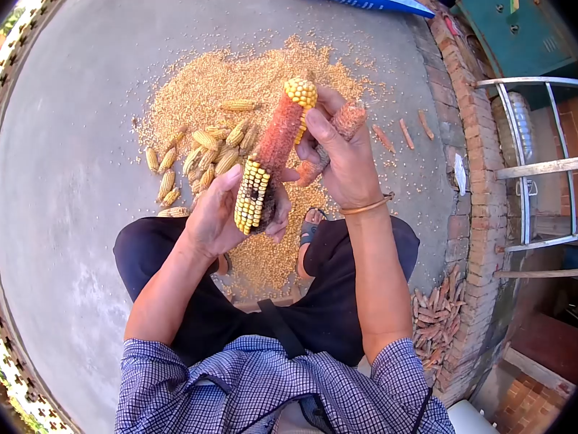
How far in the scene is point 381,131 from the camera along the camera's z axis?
77.4 cm

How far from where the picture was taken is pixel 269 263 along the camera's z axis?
2.567 feet

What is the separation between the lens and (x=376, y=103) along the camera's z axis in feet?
2.568

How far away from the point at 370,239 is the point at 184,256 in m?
0.231

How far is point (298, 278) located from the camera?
798mm

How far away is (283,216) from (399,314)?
0.695 ft

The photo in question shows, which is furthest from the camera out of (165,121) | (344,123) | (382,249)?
(165,121)

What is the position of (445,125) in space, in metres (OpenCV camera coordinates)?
(0.771, -0.445, 0.820)

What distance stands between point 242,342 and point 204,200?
27.7 cm

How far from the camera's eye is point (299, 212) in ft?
2.513

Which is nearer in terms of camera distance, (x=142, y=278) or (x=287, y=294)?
(x=142, y=278)

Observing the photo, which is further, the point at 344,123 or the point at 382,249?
the point at 382,249

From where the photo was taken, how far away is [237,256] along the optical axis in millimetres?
771

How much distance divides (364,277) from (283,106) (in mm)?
232

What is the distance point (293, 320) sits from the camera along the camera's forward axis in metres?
0.389

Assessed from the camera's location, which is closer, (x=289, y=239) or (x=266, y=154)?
(x=266, y=154)

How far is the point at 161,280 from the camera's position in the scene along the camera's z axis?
0.256 metres

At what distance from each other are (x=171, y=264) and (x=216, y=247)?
0.070 metres

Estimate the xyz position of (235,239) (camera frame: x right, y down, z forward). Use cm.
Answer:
(-6.5, 2.8, 26.7)

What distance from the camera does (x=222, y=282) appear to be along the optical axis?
0.777 metres

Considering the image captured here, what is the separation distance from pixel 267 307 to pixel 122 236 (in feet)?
1.068

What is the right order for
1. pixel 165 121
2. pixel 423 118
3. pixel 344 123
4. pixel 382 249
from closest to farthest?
pixel 344 123, pixel 382 249, pixel 165 121, pixel 423 118

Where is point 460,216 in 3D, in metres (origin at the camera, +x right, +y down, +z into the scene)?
(0.835, 0.000, 0.847)
